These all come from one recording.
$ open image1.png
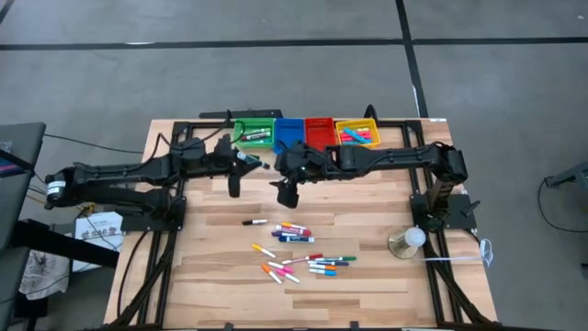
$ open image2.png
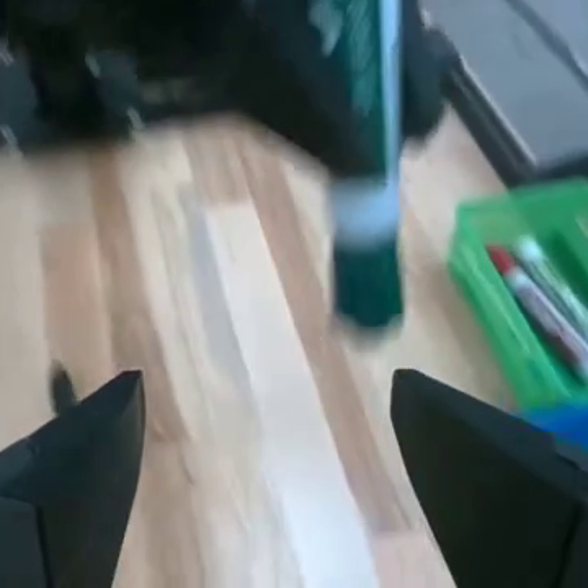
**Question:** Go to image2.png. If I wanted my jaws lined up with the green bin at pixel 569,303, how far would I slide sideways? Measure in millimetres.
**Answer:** right by 241 mm

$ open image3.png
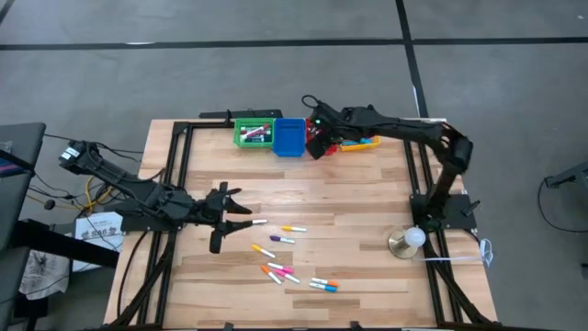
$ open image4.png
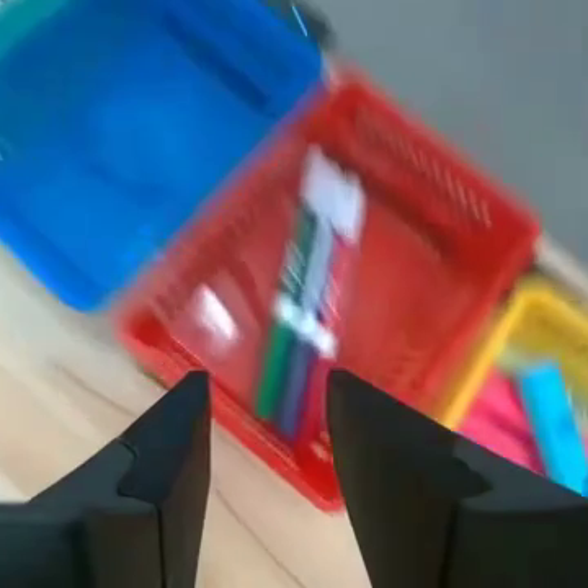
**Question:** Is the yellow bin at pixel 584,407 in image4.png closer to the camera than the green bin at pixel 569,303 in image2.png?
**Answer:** yep

